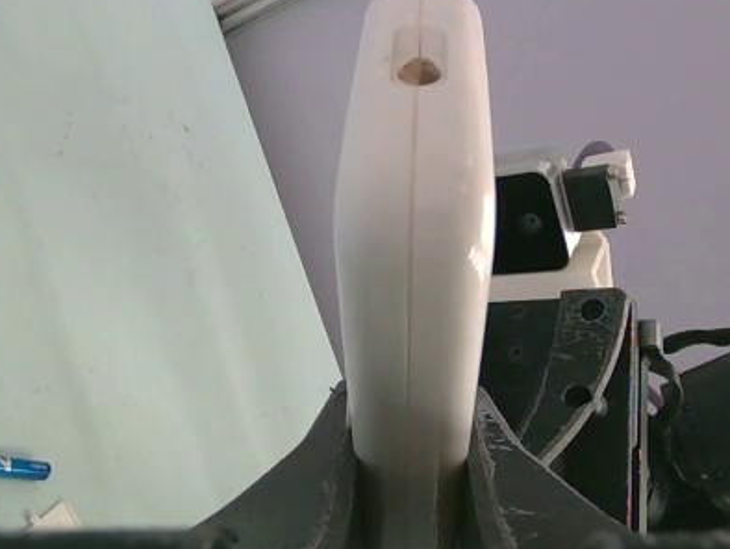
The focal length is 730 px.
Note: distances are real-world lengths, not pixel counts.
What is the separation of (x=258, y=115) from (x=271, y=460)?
1.638 feet

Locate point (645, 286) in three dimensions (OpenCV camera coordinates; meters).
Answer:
(0.320, 0.014, 0.801)

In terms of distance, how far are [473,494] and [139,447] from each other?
0.437 metres

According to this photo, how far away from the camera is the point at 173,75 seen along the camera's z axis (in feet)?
2.445

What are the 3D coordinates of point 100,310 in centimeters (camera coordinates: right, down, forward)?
(-17.8, 2.5, 50.7)

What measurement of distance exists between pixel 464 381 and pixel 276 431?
23.27 inches

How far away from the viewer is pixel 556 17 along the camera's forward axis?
0.845m

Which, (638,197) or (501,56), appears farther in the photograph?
(501,56)

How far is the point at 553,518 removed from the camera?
81mm

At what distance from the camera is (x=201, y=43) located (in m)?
0.840

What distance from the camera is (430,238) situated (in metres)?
0.080

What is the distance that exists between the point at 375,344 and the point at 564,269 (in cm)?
19.2

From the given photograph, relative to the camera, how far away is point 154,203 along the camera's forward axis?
0.622m

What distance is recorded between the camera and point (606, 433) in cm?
21.9

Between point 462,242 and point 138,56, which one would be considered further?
point 138,56

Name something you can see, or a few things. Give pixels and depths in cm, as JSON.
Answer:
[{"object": "remote control", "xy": [415, 214], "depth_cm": 8.0}]

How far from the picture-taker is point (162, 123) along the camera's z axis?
27.01 inches

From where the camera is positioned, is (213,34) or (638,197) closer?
(638,197)
